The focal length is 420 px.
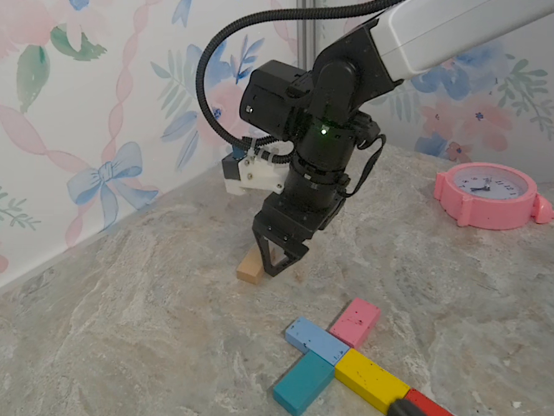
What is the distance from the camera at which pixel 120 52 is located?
24.17 inches

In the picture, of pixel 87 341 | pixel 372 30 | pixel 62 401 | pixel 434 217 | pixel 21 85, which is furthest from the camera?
pixel 434 217

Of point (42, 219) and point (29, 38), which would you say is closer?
point (29, 38)

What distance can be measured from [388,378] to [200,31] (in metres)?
0.58

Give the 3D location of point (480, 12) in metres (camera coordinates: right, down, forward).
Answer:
(0.143, -0.135, 0.337)

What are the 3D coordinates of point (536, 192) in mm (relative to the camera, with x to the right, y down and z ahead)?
(328, -23, 640)

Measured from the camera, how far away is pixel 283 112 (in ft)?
1.48

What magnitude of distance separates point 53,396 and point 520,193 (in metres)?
0.64

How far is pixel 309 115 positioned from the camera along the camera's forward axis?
0.44m

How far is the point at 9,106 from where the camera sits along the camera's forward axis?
507 millimetres

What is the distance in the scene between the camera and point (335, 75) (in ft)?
1.26

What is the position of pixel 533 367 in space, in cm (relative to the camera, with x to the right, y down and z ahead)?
(23.1, 13.7, 46.6)

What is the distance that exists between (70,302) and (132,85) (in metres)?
0.34

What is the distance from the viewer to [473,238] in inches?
24.35

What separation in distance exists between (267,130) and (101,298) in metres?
0.30

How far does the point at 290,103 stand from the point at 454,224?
0.32 m

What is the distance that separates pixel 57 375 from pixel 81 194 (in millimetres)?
282

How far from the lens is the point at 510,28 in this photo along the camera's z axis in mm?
338

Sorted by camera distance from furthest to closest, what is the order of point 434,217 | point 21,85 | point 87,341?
point 434,217 > point 21,85 > point 87,341

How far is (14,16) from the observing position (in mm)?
480

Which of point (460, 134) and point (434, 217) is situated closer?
point (434, 217)

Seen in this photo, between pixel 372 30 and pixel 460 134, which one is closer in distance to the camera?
pixel 372 30

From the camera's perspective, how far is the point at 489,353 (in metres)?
0.48
